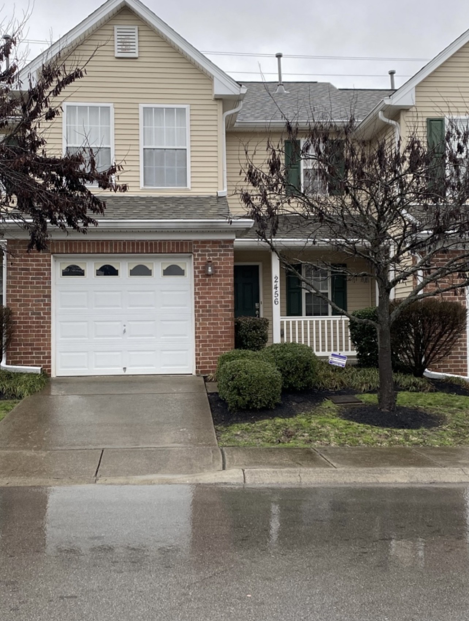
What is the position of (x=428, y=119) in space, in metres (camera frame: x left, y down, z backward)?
(-4.51, -4.44, -12.80)

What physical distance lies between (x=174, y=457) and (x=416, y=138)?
6653mm

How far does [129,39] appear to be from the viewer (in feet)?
40.3

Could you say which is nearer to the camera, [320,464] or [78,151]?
[320,464]

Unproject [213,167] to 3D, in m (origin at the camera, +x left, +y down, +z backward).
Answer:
(0.48, -3.21, -12.31)

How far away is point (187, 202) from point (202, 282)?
190 cm

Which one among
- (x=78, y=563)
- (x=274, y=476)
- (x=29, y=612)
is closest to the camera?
(x=29, y=612)

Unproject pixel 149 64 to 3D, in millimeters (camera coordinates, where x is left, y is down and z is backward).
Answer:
(1903, -5493, -12273)

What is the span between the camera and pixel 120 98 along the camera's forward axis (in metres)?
12.2

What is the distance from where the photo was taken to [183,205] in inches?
463

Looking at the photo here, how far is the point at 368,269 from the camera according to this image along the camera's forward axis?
1421 cm

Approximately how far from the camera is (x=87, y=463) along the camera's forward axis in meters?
6.36

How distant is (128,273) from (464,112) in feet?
28.3

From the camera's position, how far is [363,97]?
54.9 ft

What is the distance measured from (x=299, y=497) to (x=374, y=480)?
102 cm

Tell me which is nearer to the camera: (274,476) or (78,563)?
(78,563)

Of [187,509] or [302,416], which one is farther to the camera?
[302,416]

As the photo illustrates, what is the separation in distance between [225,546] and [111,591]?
101 centimetres

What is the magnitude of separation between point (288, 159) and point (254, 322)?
3.95 meters

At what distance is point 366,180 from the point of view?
7727 millimetres

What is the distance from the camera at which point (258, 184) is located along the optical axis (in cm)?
830

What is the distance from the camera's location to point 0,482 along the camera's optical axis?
226 inches

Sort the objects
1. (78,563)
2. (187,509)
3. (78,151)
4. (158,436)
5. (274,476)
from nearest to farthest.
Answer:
(78,563) → (187,509) → (274,476) → (158,436) → (78,151)
